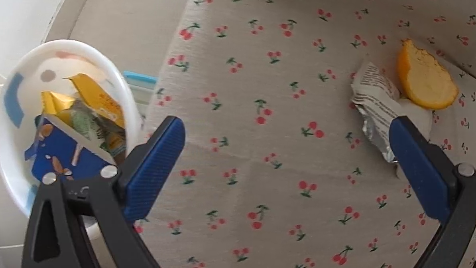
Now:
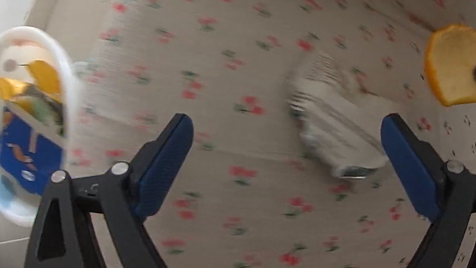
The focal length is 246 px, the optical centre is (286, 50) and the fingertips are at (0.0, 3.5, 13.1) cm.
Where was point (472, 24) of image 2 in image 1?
out of view
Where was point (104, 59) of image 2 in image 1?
[170, 83]
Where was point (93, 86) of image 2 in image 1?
[160, 109]
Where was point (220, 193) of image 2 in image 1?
[286, 205]
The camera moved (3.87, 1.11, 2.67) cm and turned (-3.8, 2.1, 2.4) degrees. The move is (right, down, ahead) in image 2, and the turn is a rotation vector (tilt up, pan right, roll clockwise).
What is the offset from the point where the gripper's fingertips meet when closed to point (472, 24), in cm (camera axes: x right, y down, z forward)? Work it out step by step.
Same point in image 1: out of view, so can't triangulate
Estimated depth ≈ 19.1 cm
Right of the camera ≈ 18.4 cm
Down from the camera ≈ -2.5 cm
From the fingertips = (right, down, depth) − fingertips = (18.4, -2.5, 19.1) − (0.0, 3.5, 13.1) = (18.4, -6.0, 6.0) cm
Would closing now pinch that exact spot? no
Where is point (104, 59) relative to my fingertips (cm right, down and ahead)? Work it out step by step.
Same point in image 1: (170, 83)
Lens distortion: too large to triangulate
Estimated depth ≈ 14.0 cm
Right of the camera ≈ -13.0 cm
Down from the camera ≈ 0.7 cm
From the fingertips = (right, down, depth) − fingertips = (-13.0, 0.7, 14.0) − (0.0, 3.5, 13.1) = (-13.0, -2.8, 0.9) cm
Would closing now pinch that exact spot? no
